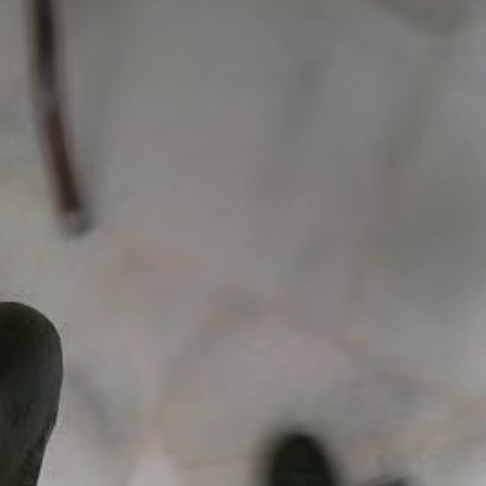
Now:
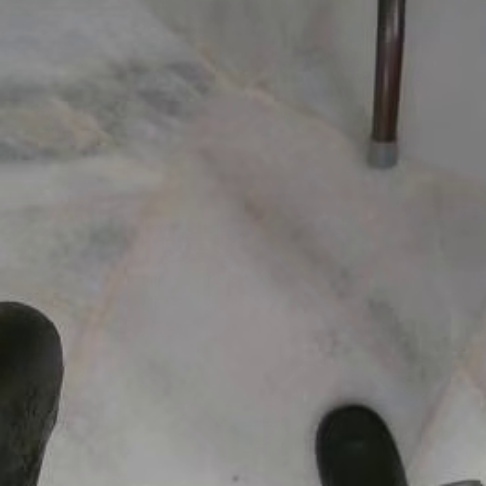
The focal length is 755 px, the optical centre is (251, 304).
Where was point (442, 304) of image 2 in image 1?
[135, 372]
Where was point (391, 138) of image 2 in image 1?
[75, 206]
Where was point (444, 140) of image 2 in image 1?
[140, 208]
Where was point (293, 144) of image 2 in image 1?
out of view
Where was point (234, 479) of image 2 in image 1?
out of view
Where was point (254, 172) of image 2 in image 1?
out of view
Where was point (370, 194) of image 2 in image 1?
[66, 261]
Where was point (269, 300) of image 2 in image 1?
out of view
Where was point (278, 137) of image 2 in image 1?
out of view
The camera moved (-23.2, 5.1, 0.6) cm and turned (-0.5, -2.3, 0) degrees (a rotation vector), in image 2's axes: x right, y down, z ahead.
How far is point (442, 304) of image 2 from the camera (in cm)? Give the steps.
Same point in image 1: (135, 372)
Lens distortion: small
With the camera's turn undone = (135, 372) rotated by (0.5, 2.3, 0) degrees = (166, 365)
Disparity in x = 166 − 442 = -276 px
Pixels from centre = 166 − 251 = -85 px
Depth = (focal length × move right − pixels from centre × move ahead) / disparity = (755 × (-23.2) − (-85) × 0.6) / (-276) = (-17516 − (-51)) / (-276) = -17465 / (-276) = 63.3 cm
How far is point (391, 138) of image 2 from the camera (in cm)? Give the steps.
Same point in image 1: (75, 206)
Lens distortion: small
With the camera's turn undone = (75, 206) rotated by (0.5, 2.3, 0) degrees = (106, 200)
Disparity in x = 106 − 391 = -285 px
Pixels from centre = 106 − 251 = -145 px
Depth = (focal length × move right − pixels from centre × move ahead) / disparity = (755 × (-23.2) − (-145) × 0.6) / (-285) = (-17516 − (-87)) / (-285) = -17429 / (-285) = 61.2 cm
